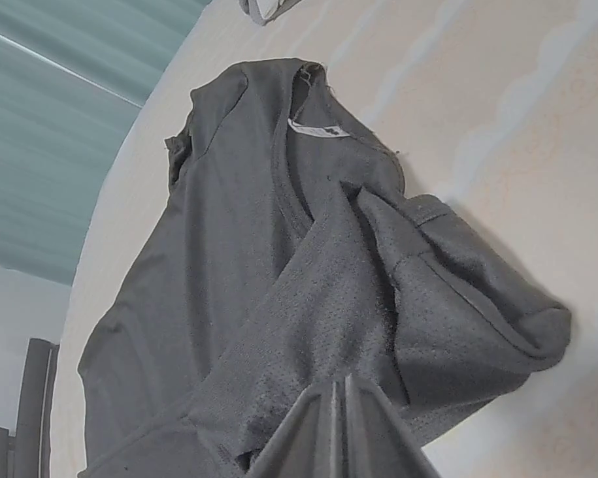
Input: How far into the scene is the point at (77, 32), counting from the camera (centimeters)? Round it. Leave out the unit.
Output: 125
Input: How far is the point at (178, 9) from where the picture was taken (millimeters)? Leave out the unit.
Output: 1301
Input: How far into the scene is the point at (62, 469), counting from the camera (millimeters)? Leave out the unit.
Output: 580
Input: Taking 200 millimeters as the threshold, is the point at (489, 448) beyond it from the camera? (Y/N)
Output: N.
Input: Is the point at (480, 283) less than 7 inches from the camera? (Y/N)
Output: Y.
